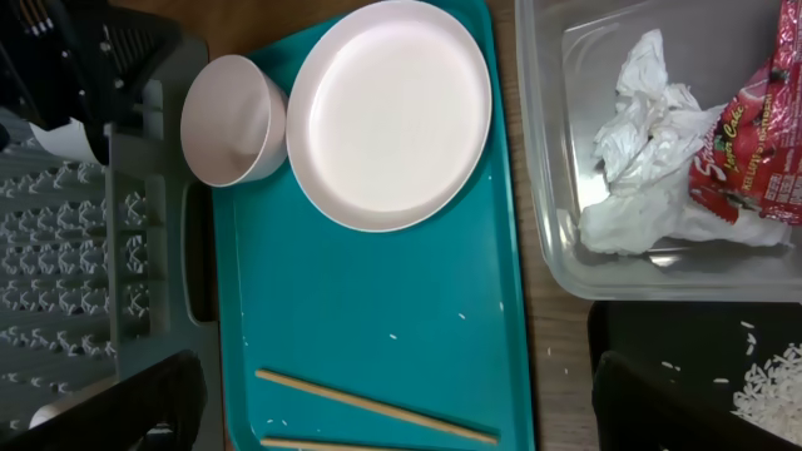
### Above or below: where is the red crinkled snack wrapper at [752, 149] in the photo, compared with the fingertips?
above

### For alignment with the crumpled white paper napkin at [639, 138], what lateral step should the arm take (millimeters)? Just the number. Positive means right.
+127

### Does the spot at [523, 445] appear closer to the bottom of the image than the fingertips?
yes

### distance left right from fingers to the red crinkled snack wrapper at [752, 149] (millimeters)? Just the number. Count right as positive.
+181

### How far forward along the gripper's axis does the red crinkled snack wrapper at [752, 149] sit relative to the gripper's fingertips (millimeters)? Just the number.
134

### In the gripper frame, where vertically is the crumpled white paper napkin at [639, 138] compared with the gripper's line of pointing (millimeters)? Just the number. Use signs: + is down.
-23

